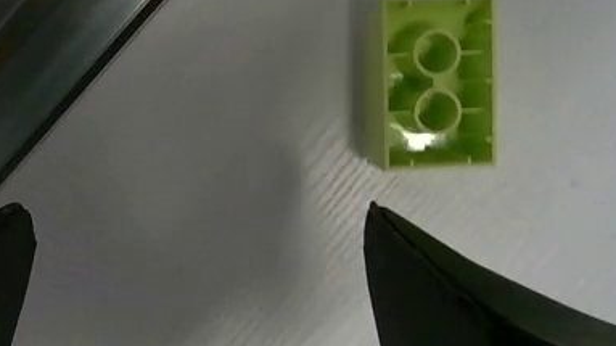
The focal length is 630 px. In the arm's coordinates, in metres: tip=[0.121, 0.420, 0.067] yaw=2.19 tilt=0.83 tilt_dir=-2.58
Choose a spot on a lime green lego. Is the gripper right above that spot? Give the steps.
Lime green lego: at (428, 44)
Going straight down, the gripper lands at: (193, 193)
Gap right in the picture ≈ 0.066 m
Gap up in the picture ≈ 0.045 m
Picture right, in the arm's axes = (cos(yaw), sin(yaw)) = (cos(2.19), sin(2.19)) = (-0.580, 0.814)
Picture up, in the arm's axes = (-sin(yaw), cos(yaw)) = (-0.814, -0.580)
Move = gap right × picture right + gap up × picture up = 0.066 × (-0.580, 0.814) + 0.045 × (-0.814, -0.580) = (-0.075, 0.028) m
New position = tip + move = (0.121, 0.420) + (-0.075, 0.028) = (0.046, 0.448) m
Length of the move = √((-0.075)² + 0.028²) = 0.080 m
Lined up (within 0.02 m)? 0.080 ≥ 0.02, so no
